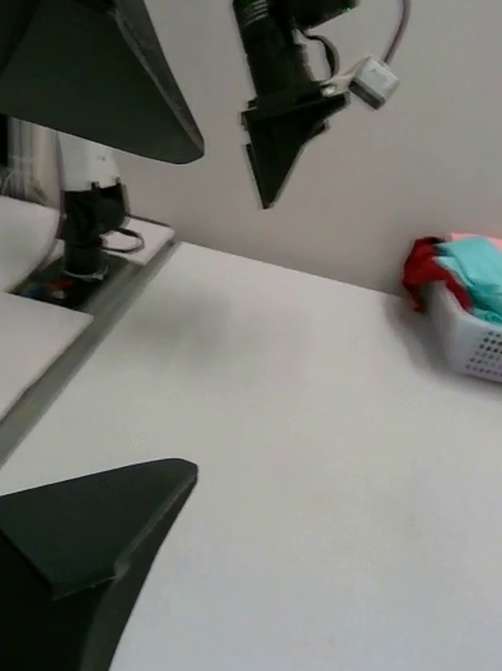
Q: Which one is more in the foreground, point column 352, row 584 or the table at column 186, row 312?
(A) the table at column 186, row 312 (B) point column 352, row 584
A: B
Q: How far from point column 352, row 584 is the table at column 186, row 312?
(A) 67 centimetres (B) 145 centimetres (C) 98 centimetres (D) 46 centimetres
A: D
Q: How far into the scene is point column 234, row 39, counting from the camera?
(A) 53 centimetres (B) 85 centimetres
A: B
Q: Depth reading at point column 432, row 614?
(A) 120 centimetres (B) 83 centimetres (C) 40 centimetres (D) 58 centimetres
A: C
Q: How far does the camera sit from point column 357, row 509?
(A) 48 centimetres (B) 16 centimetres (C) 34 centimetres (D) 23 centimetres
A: A
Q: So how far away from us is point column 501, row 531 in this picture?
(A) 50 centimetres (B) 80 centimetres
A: A
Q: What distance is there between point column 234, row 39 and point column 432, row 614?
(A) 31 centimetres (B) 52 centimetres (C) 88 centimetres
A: C
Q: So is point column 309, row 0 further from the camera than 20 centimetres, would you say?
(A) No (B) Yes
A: B
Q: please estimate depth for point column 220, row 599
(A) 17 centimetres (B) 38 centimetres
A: B
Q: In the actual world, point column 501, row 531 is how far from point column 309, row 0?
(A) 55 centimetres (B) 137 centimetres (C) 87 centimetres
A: A
